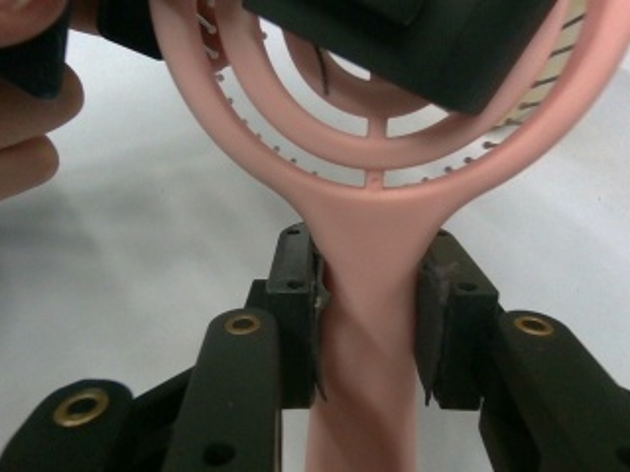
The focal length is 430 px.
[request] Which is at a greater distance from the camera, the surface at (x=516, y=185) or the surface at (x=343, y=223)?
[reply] surface at (x=516, y=185)
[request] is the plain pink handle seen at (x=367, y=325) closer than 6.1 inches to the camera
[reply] yes
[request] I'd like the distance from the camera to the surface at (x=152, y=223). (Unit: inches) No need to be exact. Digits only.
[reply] 8
